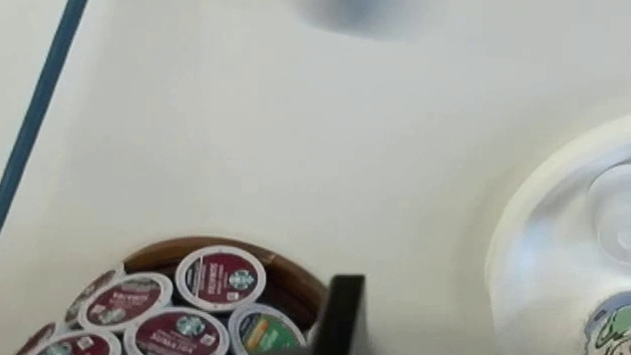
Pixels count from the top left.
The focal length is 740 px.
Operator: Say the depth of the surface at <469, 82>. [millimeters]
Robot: It's roughly 416 mm from the lens.
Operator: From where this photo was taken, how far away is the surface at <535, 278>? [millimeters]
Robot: About 434 mm from the camera.
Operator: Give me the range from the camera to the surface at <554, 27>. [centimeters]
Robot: Approximately 39.6 cm.
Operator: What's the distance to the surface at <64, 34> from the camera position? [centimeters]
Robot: Maybe 46.2 cm.
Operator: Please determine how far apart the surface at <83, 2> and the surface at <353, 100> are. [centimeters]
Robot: ~16.4 cm
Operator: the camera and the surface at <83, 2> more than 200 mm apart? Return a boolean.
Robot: True
